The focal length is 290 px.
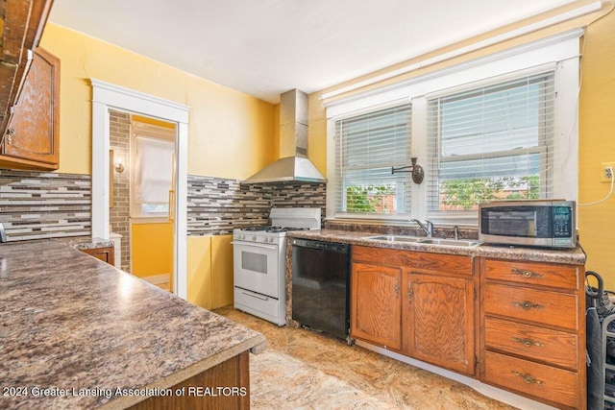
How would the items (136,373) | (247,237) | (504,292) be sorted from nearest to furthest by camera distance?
(136,373)
(504,292)
(247,237)

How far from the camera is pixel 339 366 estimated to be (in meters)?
2.13

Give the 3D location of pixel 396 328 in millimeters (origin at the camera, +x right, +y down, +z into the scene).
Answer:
(644, 898, 2131)

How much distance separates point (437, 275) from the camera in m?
1.95

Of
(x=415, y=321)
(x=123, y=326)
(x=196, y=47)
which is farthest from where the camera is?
(x=196, y=47)

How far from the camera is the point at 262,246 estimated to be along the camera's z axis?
2.92 m

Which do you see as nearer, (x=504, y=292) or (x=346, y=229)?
(x=504, y=292)

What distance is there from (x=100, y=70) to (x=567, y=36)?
137 inches

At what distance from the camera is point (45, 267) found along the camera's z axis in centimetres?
120

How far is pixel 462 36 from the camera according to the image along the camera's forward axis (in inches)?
92.4

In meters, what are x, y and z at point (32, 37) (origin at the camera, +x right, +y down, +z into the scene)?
(-0.48, -0.29, 0.52)

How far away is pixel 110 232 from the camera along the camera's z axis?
371cm

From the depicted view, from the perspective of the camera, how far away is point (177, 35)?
233 cm

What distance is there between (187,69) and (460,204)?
2.85 metres

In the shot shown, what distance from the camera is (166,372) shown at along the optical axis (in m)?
0.48

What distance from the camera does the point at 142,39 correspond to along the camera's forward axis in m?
2.41

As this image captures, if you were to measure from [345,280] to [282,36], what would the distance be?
2.02 meters

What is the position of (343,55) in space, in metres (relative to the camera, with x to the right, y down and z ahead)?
(0.32, -1.33, 2.62)

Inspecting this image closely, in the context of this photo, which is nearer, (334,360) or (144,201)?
(334,360)

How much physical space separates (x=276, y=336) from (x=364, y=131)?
2.18 m

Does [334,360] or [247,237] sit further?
[247,237]

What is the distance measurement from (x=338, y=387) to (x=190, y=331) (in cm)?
161

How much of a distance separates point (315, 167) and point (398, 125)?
1026mm
